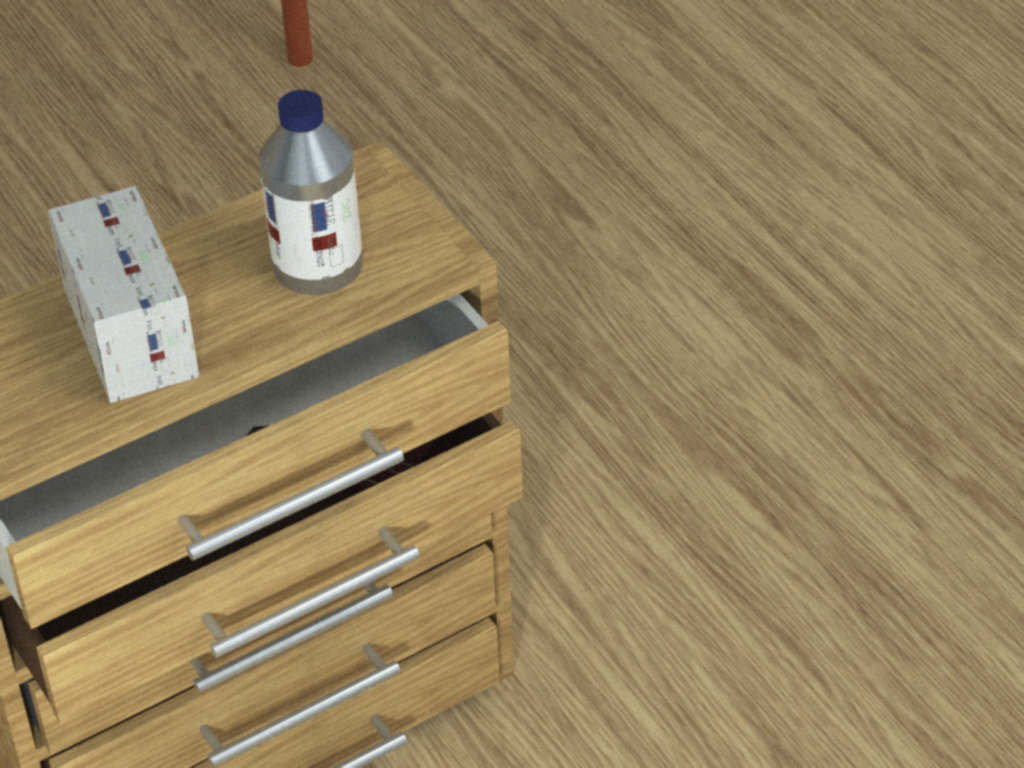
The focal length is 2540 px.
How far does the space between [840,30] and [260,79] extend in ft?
2.07

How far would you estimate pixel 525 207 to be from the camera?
8.427 feet

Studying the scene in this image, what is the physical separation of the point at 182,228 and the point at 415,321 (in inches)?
7.40

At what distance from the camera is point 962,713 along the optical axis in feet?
6.92

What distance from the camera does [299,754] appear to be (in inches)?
79.94

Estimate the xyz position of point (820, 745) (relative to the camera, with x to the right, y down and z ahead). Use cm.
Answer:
(25.4, 29.7, 209.0)

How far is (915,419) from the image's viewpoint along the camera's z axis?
234.6 cm

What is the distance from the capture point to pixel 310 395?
185.1cm

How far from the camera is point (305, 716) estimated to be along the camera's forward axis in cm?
194.2

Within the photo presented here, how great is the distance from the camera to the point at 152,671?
1.78m

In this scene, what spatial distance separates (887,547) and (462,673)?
412 mm

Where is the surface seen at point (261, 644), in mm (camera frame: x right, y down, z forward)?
(-189, 196, 1916)

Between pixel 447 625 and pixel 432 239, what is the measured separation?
1.178ft

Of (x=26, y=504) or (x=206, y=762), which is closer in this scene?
(x=26, y=504)

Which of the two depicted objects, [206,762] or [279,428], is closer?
[279,428]

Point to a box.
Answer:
(124, 294)

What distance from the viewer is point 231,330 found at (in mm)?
1773

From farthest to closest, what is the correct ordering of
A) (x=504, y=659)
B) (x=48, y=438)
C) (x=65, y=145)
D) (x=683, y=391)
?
(x=65, y=145)
(x=683, y=391)
(x=504, y=659)
(x=48, y=438)
